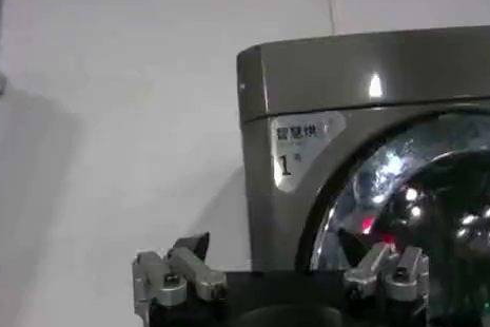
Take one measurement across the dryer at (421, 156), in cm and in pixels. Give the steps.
True size ≈ 37.4 cm
Endpoints: (417, 30), (424, 248)
Size in pixels = sqrt((424 - 417)^2 + (248 - 30)^2) = 218 px
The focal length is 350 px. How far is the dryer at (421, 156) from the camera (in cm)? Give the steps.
Depth = focal length * true size / size in pixels = 350 * 37.4 / 218 = 60.0 cm
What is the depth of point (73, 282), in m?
1.366
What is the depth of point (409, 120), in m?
0.572
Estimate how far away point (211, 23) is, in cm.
168.2
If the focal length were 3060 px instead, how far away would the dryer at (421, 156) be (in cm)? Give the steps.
Depth = focal length * true size / size in pixels = 3060 * 37.4 / 218 = 525.0 cm
